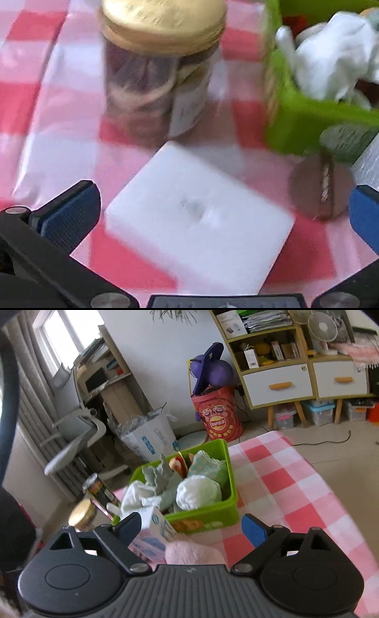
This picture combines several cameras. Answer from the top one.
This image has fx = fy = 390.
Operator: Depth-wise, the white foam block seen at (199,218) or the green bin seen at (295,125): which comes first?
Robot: The white foam block
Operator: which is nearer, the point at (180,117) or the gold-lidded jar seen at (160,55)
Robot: The gold-lidded jar seen at (160,55)
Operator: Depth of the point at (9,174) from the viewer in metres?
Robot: Roughly 0.261 metres
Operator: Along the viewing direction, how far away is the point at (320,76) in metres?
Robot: Roughly 0.271 metres
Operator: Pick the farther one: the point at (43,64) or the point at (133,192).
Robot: The point at (43,64)
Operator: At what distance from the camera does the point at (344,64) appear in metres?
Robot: Roughly 0.268 metres
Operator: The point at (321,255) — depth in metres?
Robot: Roughly 0.259 metres
